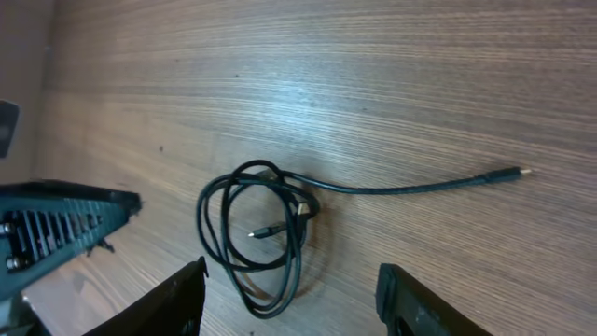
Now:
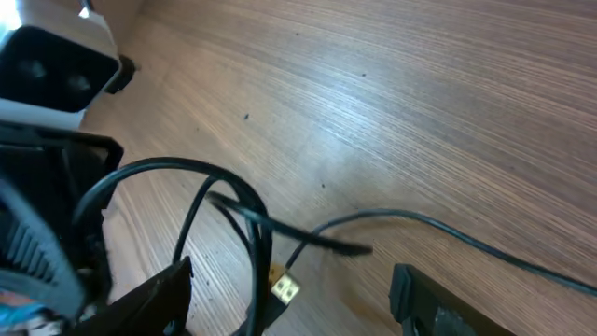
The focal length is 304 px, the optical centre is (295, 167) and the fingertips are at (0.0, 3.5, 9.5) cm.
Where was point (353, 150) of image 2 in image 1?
[248, 143]
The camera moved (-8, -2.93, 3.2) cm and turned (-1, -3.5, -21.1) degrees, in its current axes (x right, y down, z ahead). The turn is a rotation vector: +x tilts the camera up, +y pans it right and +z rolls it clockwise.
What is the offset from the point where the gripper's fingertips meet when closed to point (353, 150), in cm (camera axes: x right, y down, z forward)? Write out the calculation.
Match in image 1: (248, 143)
Lens distortion: small
Without the rotation = (248, 143) rotated by (1, 3.5, 21.1) degrees = (279, 126)
Disparity in x = 279 - 353 = -74 px
Pixels from centre = 279 - 295 = -16 px
Depth = (focal length · move right - pixels from centre · move ahead) / disparity = (304 · (-8) - (-16) · 3.2) / (-74) = (-2432 - (-51.2)) / (-74) = -2380.8 / (-74) = 32.2 cm
Right of the camera = (x - centre x) · depth / focal length = (353 - 295) · 32.2 / 304 = 6.1 cm
Down from the camera = (y - centre y) · depth / focal length = (150 - 167) · 32.2 / 304 = -1.8 cm
Offset = (right, down, depth) - fingertips = (6.1, -1.8, 32.2) - (0.0, 3.5, 9.5) = (6.1, -5.3, 22.7) cm
Between the fingers? no
